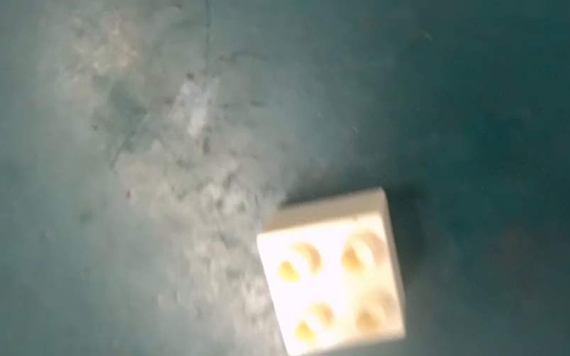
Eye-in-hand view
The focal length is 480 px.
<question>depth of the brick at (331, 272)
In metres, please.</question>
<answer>Somewhere near 0.123 metres.</answer>
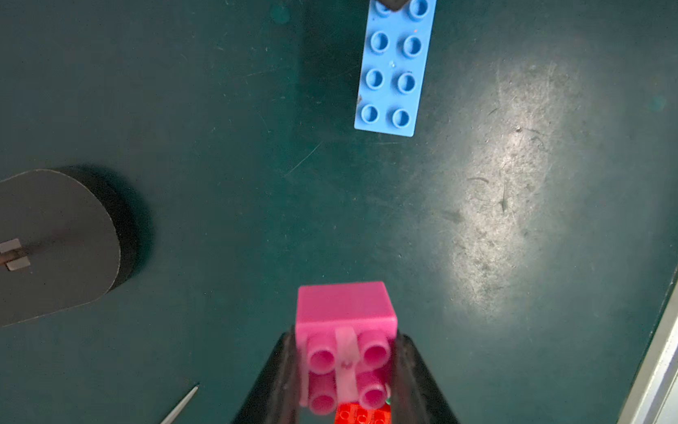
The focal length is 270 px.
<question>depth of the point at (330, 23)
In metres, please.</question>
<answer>Somewhere near 0.195 metres.</answer>
